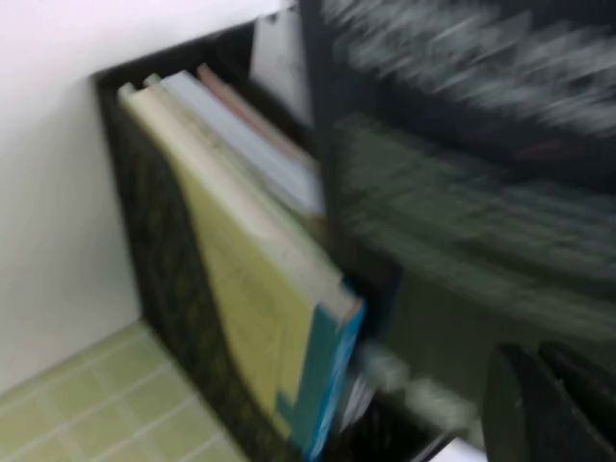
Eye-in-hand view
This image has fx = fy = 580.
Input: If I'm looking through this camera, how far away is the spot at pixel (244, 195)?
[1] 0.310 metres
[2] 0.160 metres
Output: 1
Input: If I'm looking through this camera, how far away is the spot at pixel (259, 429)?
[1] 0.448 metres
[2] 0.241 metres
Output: 1
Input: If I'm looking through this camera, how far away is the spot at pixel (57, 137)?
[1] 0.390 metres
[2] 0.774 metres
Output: 1
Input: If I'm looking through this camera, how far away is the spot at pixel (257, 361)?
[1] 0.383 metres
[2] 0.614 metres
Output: 1
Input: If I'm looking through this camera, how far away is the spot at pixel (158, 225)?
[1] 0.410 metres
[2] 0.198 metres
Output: 1
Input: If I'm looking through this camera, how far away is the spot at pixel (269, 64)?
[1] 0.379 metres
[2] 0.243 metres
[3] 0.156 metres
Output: 1
